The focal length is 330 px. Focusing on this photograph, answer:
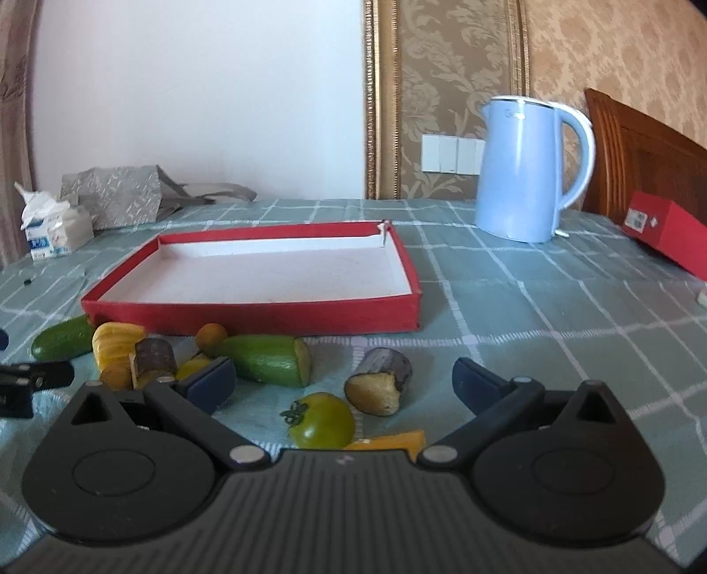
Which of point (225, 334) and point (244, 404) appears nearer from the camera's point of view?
point (244, 404)

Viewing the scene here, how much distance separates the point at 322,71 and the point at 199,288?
678mm

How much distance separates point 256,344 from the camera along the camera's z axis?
0.210 meters

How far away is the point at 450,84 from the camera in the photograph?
0.650 meters

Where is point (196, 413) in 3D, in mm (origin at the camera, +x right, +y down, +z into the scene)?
(-36, 33, 70)

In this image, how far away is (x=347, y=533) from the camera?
3.8 cm

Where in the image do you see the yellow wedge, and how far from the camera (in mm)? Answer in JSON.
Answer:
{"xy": [393, 440], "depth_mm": 147}

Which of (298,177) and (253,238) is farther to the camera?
(298,177)

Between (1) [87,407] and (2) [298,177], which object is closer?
(1) [87,407]

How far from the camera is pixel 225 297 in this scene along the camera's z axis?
0.320 metres

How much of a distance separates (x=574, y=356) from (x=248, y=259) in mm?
372

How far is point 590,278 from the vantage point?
1.141 feet

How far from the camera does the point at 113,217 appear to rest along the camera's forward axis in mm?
557

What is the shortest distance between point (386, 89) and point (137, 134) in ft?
2.407

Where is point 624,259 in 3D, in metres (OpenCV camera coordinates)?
(0.481, -0.034, 0.410)

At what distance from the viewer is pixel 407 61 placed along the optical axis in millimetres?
630

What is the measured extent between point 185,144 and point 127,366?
32.04 inches

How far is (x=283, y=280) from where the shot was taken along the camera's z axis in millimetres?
351
